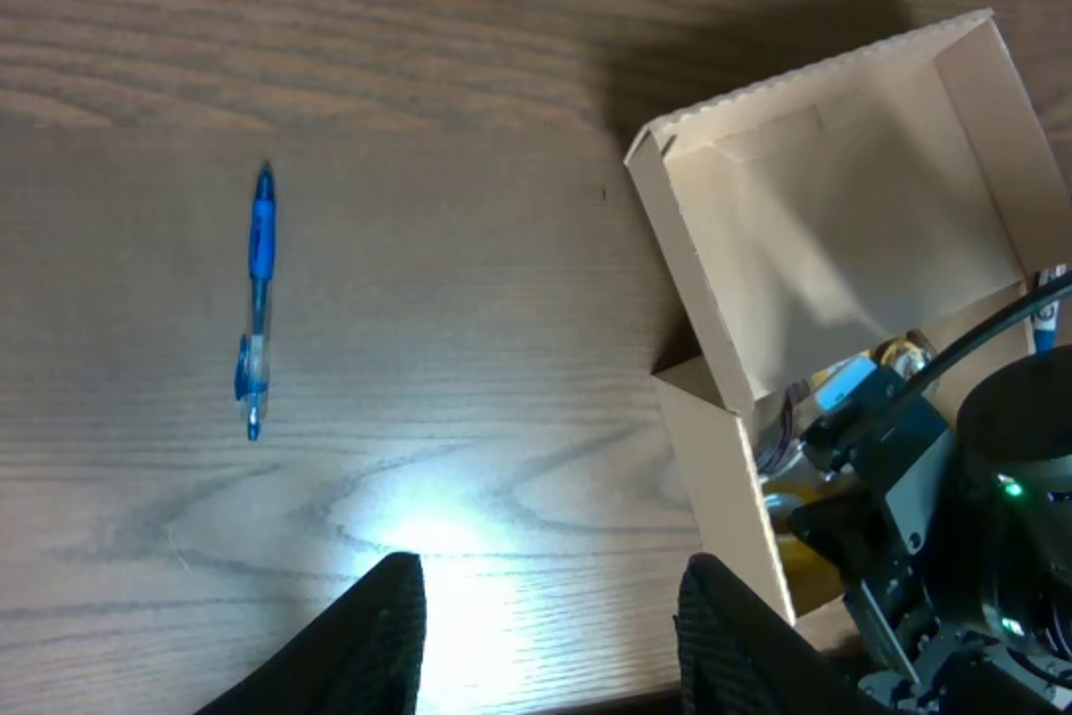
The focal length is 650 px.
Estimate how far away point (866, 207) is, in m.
0.352
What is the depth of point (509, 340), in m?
0.385
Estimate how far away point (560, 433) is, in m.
0.404
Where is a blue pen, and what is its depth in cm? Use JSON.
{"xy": [253, 356], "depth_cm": 34.4}
